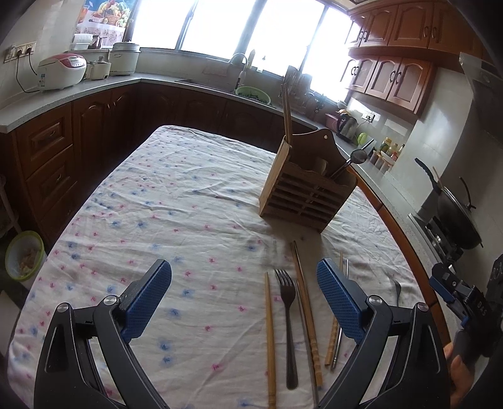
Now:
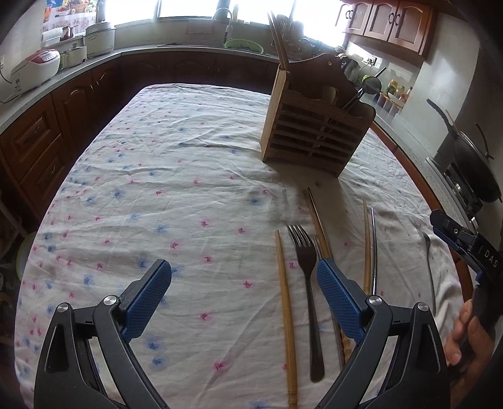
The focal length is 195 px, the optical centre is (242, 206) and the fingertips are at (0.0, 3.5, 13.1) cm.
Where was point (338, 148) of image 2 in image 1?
[323, 210]
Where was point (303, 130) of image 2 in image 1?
[296, 194]
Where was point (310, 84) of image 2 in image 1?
[307, 154]
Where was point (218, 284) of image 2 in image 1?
[219, 306]
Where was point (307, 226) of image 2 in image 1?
[290, 271]
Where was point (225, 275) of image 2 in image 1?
[225, 300]
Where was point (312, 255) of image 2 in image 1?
[292, 293]
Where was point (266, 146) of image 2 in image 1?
[264, 204]
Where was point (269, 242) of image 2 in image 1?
[259, 280]
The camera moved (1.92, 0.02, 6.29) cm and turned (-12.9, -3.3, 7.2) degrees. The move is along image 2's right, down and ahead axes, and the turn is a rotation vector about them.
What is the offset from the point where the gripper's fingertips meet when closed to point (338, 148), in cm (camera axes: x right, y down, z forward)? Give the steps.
In image 1: (323, 210)
Lens distortion: too large to triangulate
Estimated depth ≈ 26.4 cm
Right of the camera ≈ 14.8 cm
Down from the camera ≈ -8.9 cm
Offset = (right, down, depth) − fingertips = (14.8, -8.9, 26.4) − (0.0, 3.5, 13.1) = (14.8, -12.4, 13.3) cm
Between the fingers? no
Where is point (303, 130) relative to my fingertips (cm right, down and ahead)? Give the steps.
In image 1: (296, 194)
Lens distortion: too large to triangulate
Estimated depth ≈ 24.4 cm
Right of the camera ≈ 8.5 cm
Down from the camera ≈ -10.5 cm
Offset = (right, down, depth) − fingertips = (8.5, -10.5, 24.4) − (0.0, 3.5, 13.1) = (8.5, -14.0, 11.3) cm
Between the fingers? no
